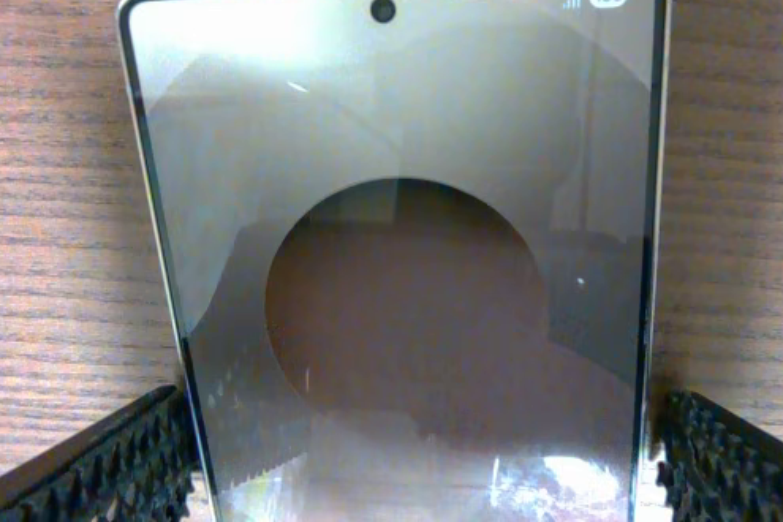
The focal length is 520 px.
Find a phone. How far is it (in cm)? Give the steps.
Pixel: (399, 117)
Edge pixels: (157, 241), (655, 237)
Size in the image = √((655 − 157)² + (241 − 237)²) = 498 px
Physical size ≈ 7.7 cm
Depth = focal length × physical size / size in the image = 520 × 7.7 / 498 = 8.0 cm
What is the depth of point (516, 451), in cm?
8.9
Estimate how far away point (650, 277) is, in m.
0.080
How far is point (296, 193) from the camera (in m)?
0.078
